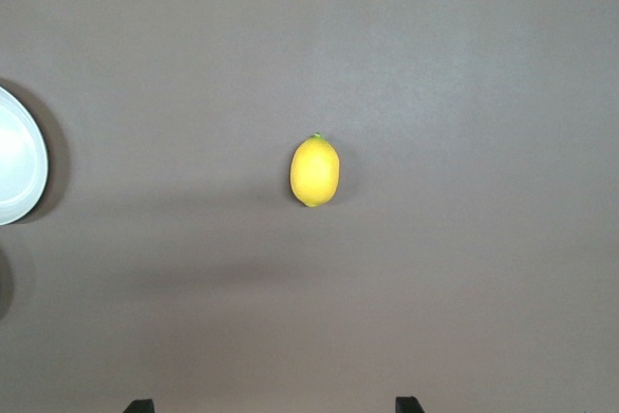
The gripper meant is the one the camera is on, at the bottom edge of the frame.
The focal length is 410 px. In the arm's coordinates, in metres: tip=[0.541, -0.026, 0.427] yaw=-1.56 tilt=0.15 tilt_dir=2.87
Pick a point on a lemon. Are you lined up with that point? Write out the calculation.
Lemon: pixel (314, 176)
Going straight down, the gripper lands at: (305, 218)
Error right in the picture ≈ 0.013 m
Error up in the picture ≈ 0.061 m
Picture right, in the arm's axes = (cos(yaw), sin(yaw)) = (cos(-1.56), sin(-1.56)) = (0.011, -1.000)
Picture up, in the arm's axes = (-sin(yaw), cos(yaw)) = (1.000, 0.011)
Move = error right × picture right + error up × picture up = 0.013 × (0.011, -1.000) + 0.061 × (1.000, 0.011) = (0.061, -0.012) m
Goal = tip + move = (0.541, -0.026) + (0.061, -0.012) = (0.602, -0.038) m
Length of the move = √(0.061² + (-0.012)²) = 0.062 m
Lined up (within 0.02 m)? 0.062 ≥ 0.02, so no
